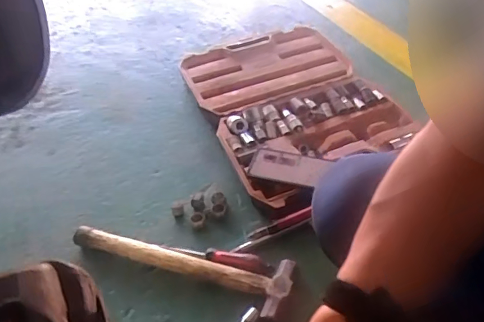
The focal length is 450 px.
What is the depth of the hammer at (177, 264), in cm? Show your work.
Opposite edges: (73, 242), (293, 279)
Actual span parallel to the image plane ≈ 37.0 cm
Apparent span = sqrt((293 - 73)^2 + (279 - 242)^2) = 223 px
Depth = focal length * actual span / apparent span = 450 * 37.0 / 223 = 74.7 cm
